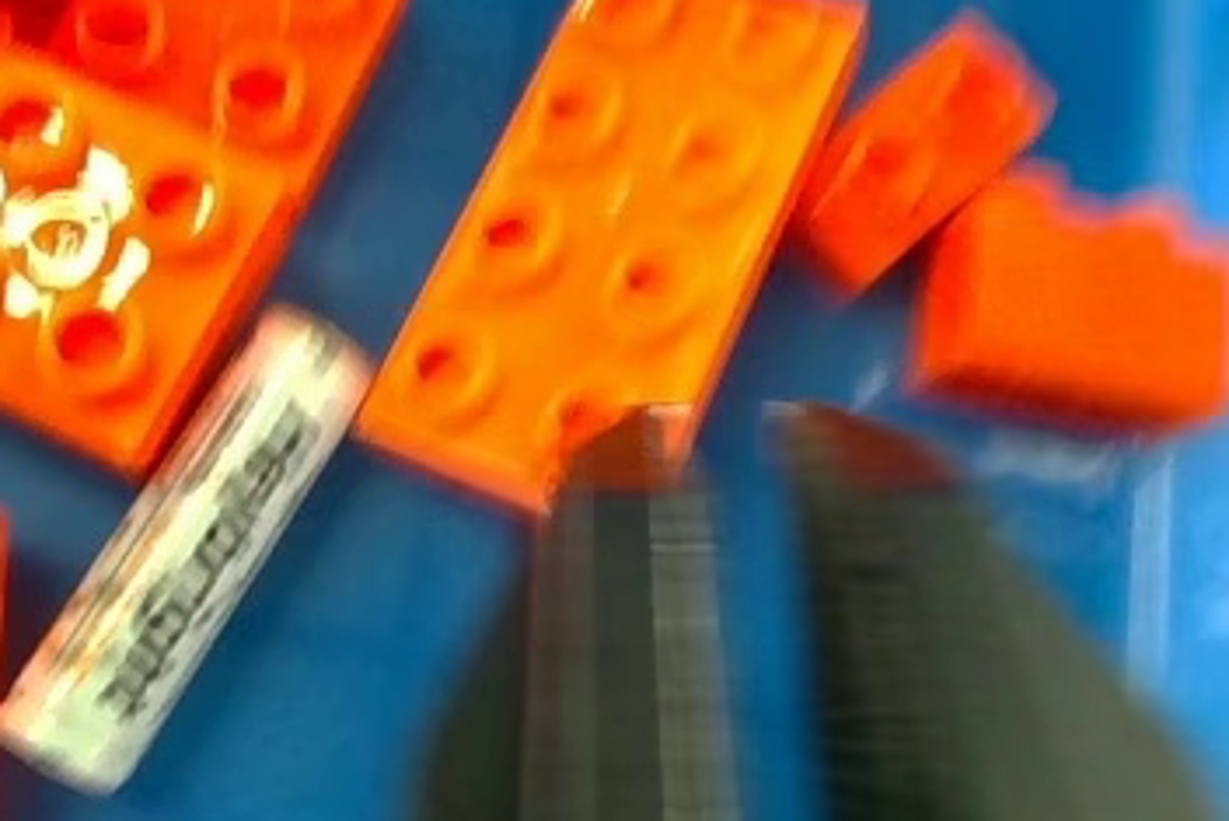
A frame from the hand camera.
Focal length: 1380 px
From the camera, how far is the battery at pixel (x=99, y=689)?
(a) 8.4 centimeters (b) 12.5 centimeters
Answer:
b
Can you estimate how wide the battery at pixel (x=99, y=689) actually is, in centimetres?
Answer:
1.3 centimeters
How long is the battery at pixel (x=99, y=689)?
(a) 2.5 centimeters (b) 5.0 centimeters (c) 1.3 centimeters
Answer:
b
